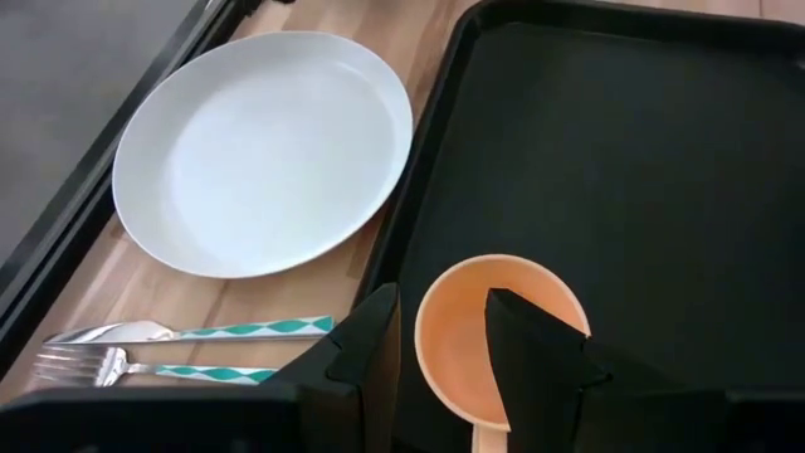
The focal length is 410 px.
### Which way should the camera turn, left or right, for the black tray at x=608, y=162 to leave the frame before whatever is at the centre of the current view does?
Left.

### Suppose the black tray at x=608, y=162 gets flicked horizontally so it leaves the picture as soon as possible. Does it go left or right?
Right.

